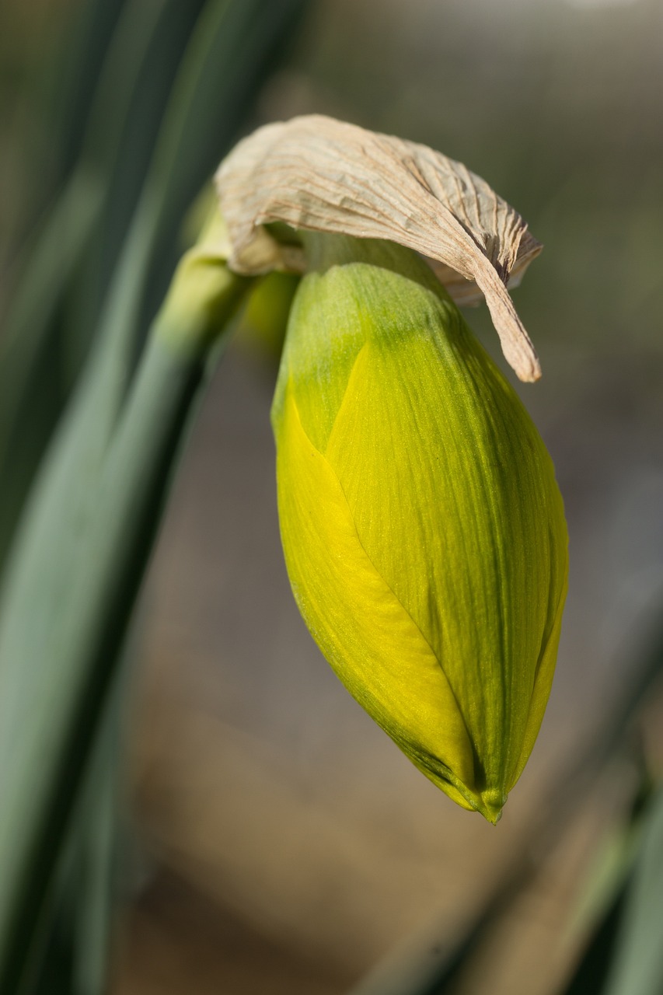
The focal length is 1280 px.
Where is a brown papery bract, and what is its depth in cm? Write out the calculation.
Location: (378, 207)
Edge pixels: (228, 156), (524, 267)
Size in pixels = √((524 − 228)² + (267 − 156)²) = 316 px
Actual size ≈ 2.4 cm
Distance = focal length × actual size / size in pixels = 1280 × 2.4 / 316 = 9.7 cm
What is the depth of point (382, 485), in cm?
8.8
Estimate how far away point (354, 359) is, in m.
0.092
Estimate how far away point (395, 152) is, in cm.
9.8
